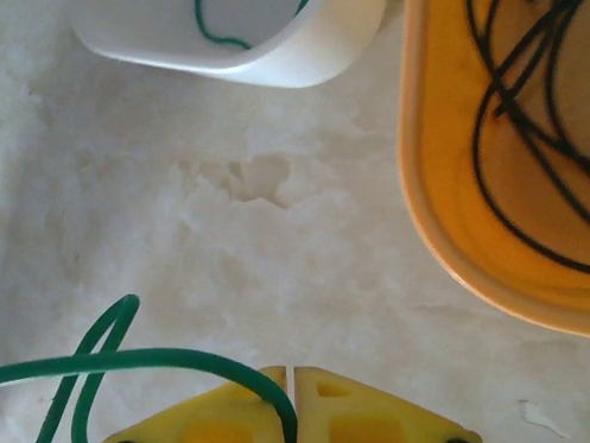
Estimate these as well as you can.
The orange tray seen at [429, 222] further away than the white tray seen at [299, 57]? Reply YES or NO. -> NO
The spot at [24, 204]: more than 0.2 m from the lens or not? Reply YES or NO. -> YES
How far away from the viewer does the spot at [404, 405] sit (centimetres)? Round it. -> ~7 cm
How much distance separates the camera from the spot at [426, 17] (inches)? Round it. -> ~6 in
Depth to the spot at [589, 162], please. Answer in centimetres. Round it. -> ~16 cm
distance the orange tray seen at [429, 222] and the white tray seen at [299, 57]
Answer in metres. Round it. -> ~0.09 m
